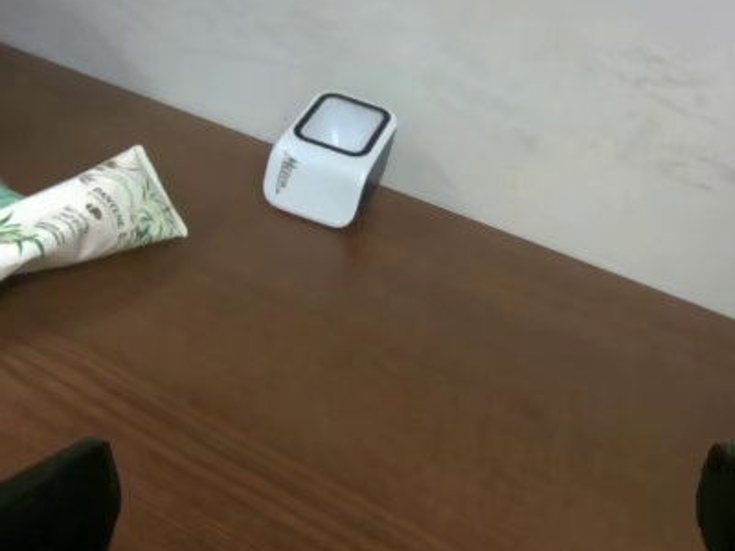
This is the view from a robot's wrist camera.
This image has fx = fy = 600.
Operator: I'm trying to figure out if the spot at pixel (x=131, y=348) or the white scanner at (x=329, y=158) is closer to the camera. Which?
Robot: the spot at pixel (x=131, y=348)
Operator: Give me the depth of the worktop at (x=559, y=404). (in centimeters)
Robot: ~40.4 cm
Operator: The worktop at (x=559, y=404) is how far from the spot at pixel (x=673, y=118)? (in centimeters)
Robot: ~30.1 cm
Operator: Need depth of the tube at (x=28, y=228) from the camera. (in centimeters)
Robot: ~36.8 cm
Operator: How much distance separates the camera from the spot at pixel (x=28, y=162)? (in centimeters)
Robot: ~53.2 cm
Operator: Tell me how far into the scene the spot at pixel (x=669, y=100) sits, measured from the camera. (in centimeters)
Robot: ~51.7 cm
